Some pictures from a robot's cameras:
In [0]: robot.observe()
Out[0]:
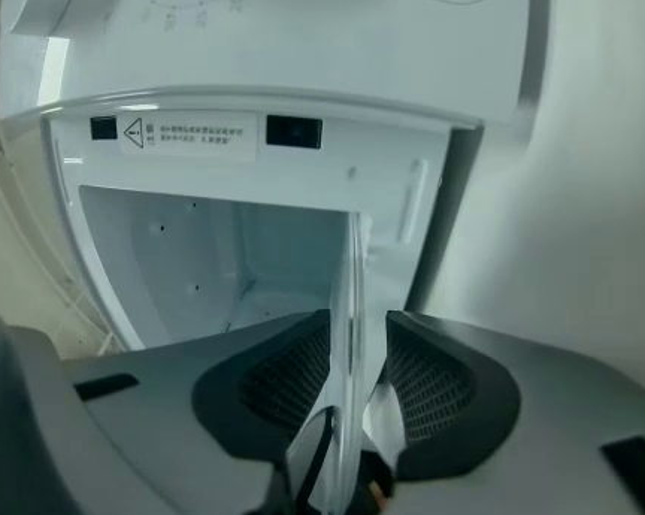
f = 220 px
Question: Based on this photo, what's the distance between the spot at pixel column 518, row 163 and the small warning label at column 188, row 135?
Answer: 5.2 inches

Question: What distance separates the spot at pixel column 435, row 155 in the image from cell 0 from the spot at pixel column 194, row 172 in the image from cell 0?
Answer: 4.0 inches

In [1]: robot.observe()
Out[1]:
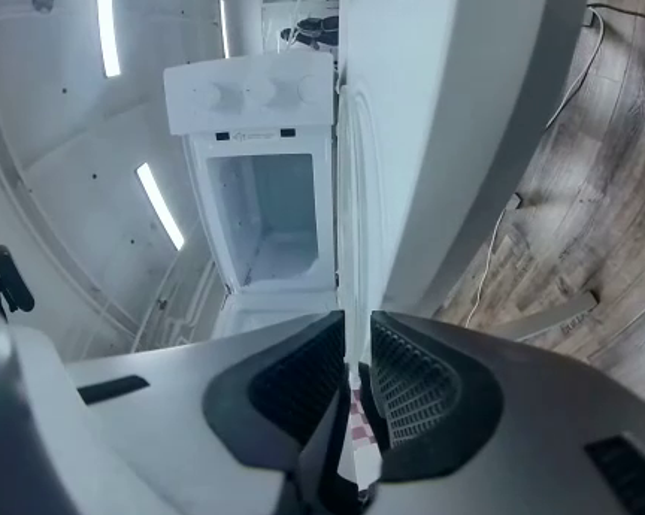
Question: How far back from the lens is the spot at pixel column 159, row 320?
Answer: 119.0 inches

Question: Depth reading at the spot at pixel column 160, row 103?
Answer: 104.2 inches

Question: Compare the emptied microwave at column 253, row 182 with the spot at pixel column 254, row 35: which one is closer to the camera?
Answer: The emptied microwave at column 253, row 182

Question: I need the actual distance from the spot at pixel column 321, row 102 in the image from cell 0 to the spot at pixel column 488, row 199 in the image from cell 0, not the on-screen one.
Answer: 3.2 inches

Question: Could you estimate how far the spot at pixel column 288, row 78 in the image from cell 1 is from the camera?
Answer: 8.7 inches

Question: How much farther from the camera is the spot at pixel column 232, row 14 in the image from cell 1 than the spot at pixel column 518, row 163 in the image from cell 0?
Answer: 102.8 inches

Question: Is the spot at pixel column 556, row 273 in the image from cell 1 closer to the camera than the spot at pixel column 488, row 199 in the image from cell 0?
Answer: Nope

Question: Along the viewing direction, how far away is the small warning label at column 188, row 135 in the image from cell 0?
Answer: 3.1 inches

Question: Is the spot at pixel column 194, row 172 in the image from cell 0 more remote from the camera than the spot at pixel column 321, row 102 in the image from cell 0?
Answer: Yep

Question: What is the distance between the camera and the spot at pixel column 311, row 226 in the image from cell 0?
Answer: 14.5 inches

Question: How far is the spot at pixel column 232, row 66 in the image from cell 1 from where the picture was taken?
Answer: 8.2 inches

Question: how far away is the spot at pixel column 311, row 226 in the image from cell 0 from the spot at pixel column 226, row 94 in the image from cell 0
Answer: 12.4 inches

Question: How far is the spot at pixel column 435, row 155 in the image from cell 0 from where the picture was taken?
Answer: 3.1 inches

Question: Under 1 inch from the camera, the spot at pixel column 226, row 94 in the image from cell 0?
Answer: Nope

